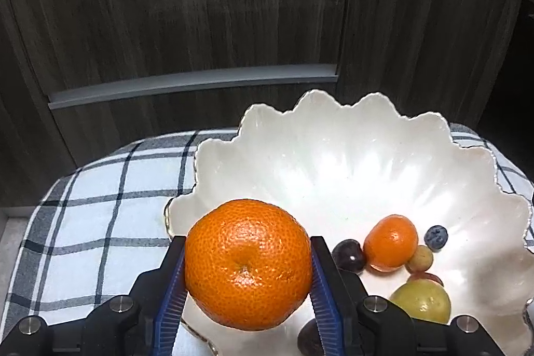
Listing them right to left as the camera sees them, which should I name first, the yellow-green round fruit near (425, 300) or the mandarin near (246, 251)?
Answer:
the yellow-green round fruit
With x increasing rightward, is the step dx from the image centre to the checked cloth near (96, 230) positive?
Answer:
no
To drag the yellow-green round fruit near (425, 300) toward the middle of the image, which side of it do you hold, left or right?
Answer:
left
